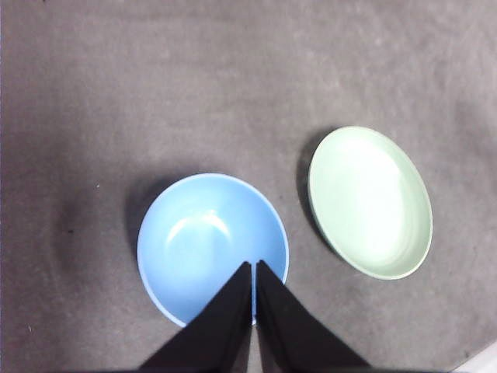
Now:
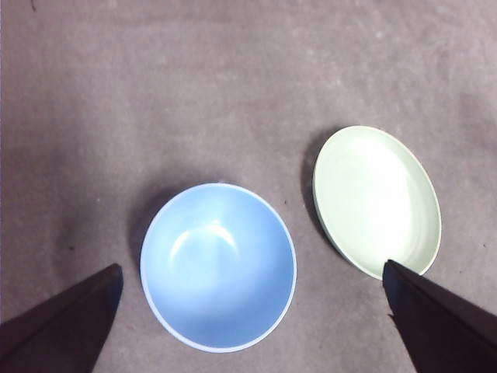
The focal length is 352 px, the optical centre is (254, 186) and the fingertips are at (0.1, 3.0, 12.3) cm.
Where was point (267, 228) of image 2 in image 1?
[261, 220]
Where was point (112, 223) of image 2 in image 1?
[111, 209]
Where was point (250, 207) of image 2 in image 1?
[246, 199]
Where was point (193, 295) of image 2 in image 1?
[188, 282]
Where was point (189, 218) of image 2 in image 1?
[186, 206]
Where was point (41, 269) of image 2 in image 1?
[40, 250]
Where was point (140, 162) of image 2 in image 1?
[141, 152]
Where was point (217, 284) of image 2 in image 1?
[210, 272]
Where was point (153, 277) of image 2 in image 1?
[149, 261]
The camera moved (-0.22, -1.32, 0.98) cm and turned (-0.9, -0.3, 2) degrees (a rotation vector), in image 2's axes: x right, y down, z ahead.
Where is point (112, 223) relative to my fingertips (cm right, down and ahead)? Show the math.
Match in image 1: (111, 209)
Lens distortion: small
With the camera's turn undone = (111, 209) rotated by (0.9, 0.3, -2) degrees = (114, 208)
Disparity in y = 208 − 223 = -15 px
Pixels from centre = 208 − 186 = 22 px
Depth = (focal length × move down − pixels from centre × move ahead) ÷ disparity = (352 × (-1.32) − 22 × 0.98) ÷ (-15) = (-464.64 − 21.56) ÷ (-15) = -486.2 ÷ (-15) = 32.4 cm
Right of the camera ≈ -13.0 cm
Down from the camera ≈ 3.3 cm
From the fingertips = (right, down, depth) − fingertips = (-13.0, 3.3, 32.4) − (0.1, 3.0, 12.3) = (-13.1, 0.3, 20.1) cm
Between the fingers? no
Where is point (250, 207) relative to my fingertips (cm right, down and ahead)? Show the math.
Match in image 1: (246, 199)
Lens distortion: small, but the shift is too small to rely on once the turn is undone
Depth ≈ 33.7 cm
Right of the camera = (x − centre x) × depth ÷ focal length = (250 − 254) × 33.7 ÷ 352 = -0.4 cm
Down from the camera = (y − centre y) × depth ÷ focal length = (207 − 186) × 33.7 ÷ 352 = 2.0 cm
From the fingertips = (right, down, depth) − fingertips = (-0.4, 2.0, 33.7) − (0.1, 3.0, 12.3) = (-0.5, -1.0, 21.4) cm
Between the fingers? no
